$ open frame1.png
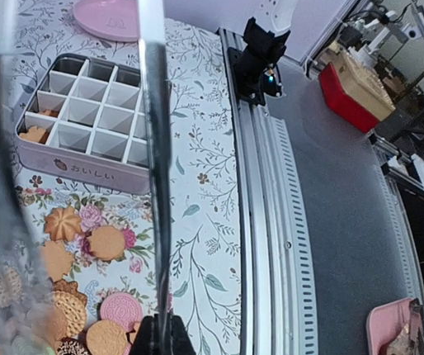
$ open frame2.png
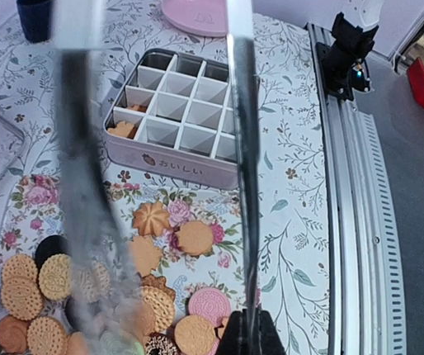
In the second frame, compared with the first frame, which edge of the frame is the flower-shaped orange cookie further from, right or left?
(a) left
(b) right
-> (a)
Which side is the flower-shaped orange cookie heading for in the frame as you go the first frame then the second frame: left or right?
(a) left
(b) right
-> (b)
